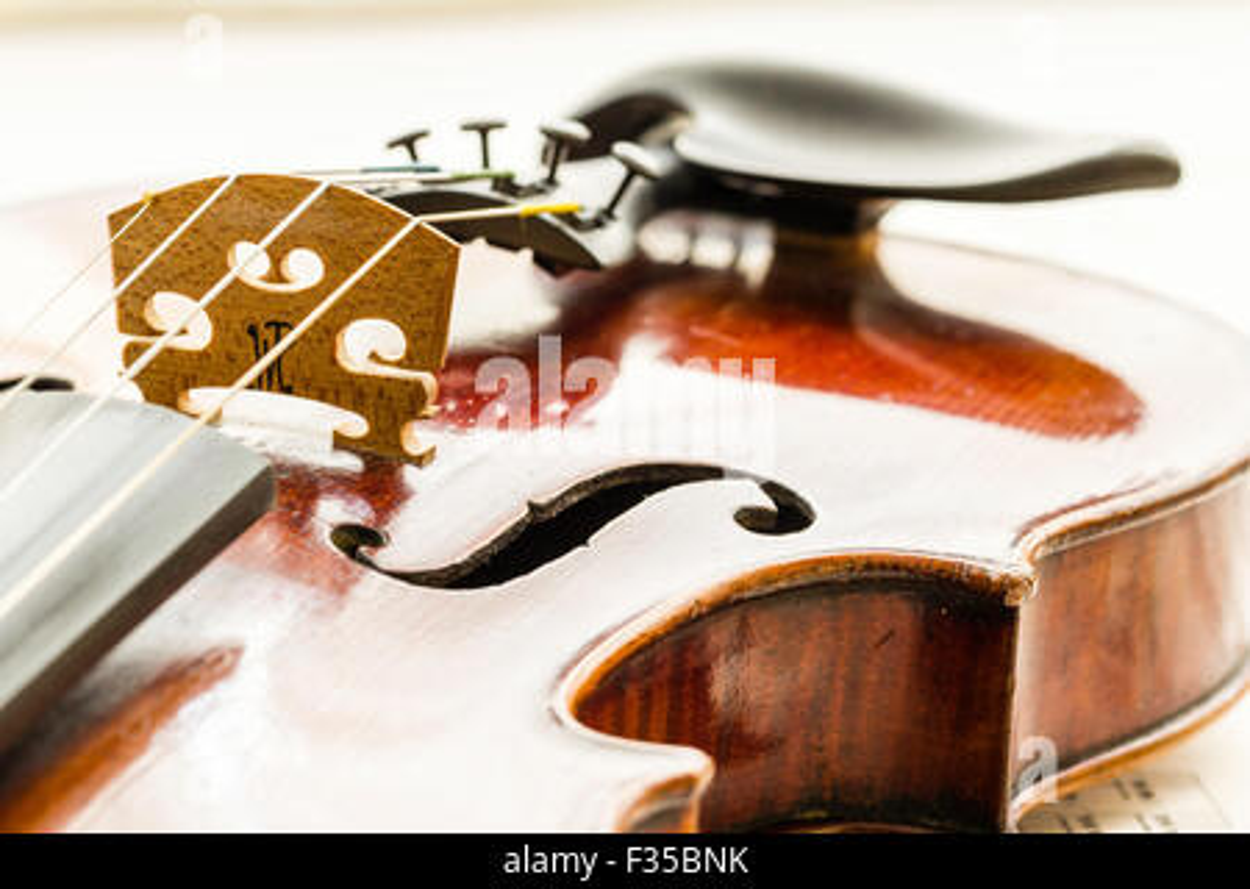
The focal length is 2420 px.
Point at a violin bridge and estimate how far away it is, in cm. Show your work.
Pixel: (279, 293)
Endpoints: (115, 248), (445, 348)
Apparent size = √((445 − 115)² + (348 − 248)²) = 345 px
Physical size ≈ 4.2 cm
Distance = focal length × physical size ÷ apparent size = 2420 × 4.2 ÷ 345 = 29.5 cm
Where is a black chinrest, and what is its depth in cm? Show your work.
Pixel: (854, 140)
Endpoints: (581, 112), (1176, 179)
Apparent size = √((1176 − 581)² + (179 − 112)²) = 599 px
Physical size ≈ 9.9 cm
Distance = focal length × physical size ÷ apparent size = 2420 × 9.9 ÷ 599 = 40.0 cm
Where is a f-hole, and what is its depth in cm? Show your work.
Pixel: (581, 526)
Endpoints: (348, 554), (787, 487)
Apparent size = √((787 − 348)² + (554 − 487)²) = 444 px
Physical size ≈ 5.4 cm
Distance = focal length × physical size ÷ apparent size = 2420 × 5.4 ÷ 444 = 29.4 cm
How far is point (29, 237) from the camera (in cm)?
38.6
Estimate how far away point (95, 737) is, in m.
0.244
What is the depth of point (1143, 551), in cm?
32.0
